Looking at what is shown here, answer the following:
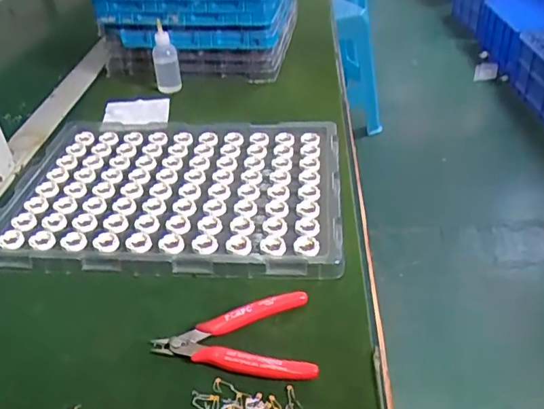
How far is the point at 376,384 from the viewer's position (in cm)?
37.3

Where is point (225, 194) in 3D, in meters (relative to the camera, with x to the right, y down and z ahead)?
(-0.049, -0.010, 0.548)

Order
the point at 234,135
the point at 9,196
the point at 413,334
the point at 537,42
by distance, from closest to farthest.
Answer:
1. the point at 9,196
2. the point at 234,135
3. the point at 413,334
4. the point at 537,42

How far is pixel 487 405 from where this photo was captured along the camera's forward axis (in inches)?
45.30

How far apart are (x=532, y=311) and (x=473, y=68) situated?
1459 mm

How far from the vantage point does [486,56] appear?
2.465m

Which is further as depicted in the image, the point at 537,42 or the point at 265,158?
the point at 537,42

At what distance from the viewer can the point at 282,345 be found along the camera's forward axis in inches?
15.68

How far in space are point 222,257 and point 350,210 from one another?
14.7 centimetres

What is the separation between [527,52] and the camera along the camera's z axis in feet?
6.647

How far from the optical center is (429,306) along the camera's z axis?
4.605ft

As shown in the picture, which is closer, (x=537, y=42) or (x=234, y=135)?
(x=234, y=135)

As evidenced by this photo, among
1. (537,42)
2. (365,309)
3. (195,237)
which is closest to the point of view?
(365,309)

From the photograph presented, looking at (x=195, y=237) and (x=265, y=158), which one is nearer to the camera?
(x=195, y=237)

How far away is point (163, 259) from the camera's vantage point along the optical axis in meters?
0.466

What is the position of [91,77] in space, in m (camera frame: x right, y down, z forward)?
(-0.290, -0.205, 0.842)

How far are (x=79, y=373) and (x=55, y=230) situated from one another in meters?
0.169

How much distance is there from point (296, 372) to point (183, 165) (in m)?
0.306

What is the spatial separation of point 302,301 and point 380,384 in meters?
0.092

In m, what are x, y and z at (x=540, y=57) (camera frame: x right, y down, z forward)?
(1.052, -0.574, 2.046)

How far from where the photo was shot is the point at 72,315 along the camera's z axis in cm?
44.2

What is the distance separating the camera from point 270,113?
0.805 meters

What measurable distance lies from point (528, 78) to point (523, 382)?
136.3 cm
